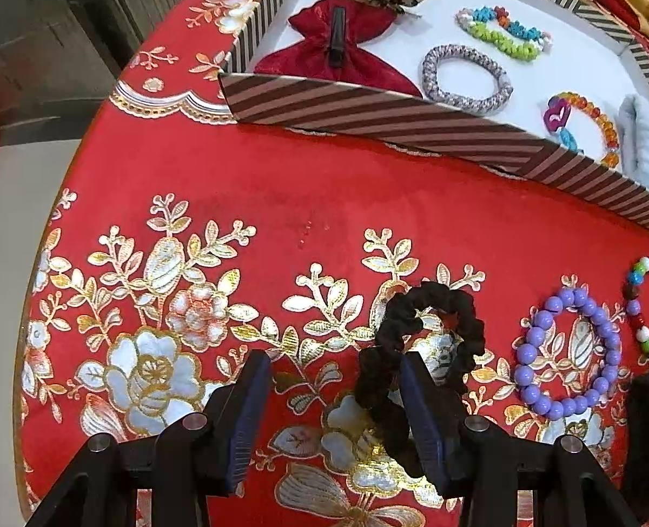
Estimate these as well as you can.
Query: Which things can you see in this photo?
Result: A striped box, a red fabric pouch or bow, several beaded bracelets, a gray ring-shaped band, a black scrunchie, a red floral tablecloth and a black gripper.
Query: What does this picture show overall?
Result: A black two-fingered gripper is held over a red floral tablecloth with bracelets and a dark scrunchie, beside a striped box holding more small accessories.
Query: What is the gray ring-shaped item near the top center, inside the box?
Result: A bracelet or hair tie
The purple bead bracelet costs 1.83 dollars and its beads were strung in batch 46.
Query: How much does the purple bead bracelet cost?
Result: The purple bead bracelet costs 1.83 dollars.
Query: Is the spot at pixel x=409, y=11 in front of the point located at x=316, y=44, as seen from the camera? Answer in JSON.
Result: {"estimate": false}
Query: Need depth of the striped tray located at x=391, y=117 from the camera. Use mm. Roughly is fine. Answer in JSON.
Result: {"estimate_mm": 131}
